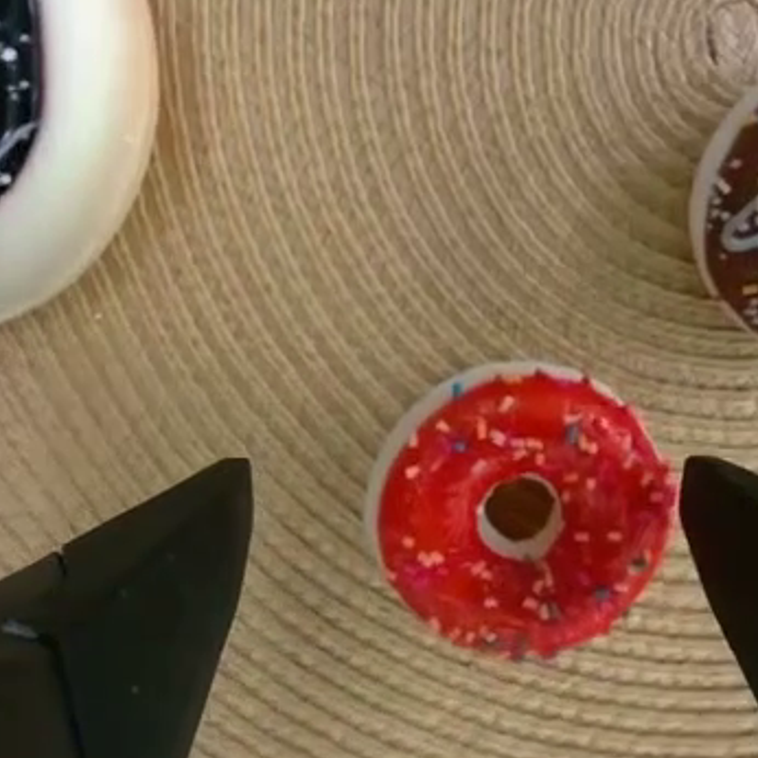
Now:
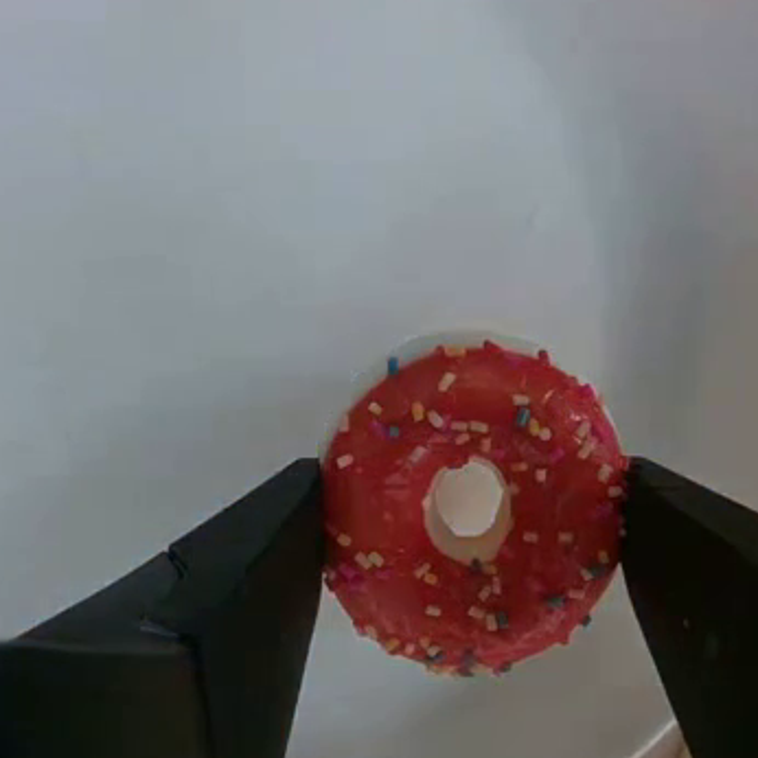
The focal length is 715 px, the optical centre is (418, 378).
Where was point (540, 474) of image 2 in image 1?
moved
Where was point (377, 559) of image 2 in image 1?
moved
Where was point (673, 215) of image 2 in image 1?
out of view
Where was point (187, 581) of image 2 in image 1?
on the gripper
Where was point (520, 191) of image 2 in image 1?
out of view
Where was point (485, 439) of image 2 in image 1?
moved
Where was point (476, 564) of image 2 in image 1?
moved
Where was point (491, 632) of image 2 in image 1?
moved
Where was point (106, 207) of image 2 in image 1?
out of view
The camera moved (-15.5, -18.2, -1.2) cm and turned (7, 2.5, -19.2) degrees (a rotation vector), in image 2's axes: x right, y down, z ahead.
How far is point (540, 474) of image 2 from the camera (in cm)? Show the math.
Match in image 1: it moved, so can't triangulate
Estimated depth ≈ 9.9 cm
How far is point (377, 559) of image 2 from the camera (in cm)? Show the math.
Match in image 1: it moved, so can't triangulate
Estimated depth ≈ 10.3 cm
